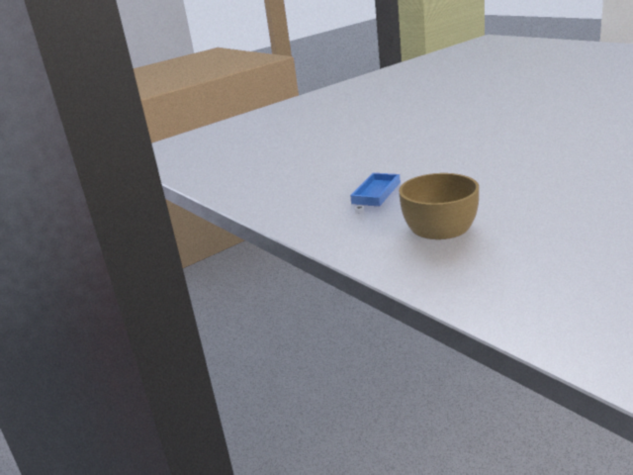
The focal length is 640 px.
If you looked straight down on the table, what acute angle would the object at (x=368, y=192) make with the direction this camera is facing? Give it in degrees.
30

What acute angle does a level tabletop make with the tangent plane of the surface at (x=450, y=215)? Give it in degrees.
86

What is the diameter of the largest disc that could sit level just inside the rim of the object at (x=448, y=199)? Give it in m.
0.09

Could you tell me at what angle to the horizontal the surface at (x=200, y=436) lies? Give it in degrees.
90

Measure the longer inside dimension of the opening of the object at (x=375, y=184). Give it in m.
0.08

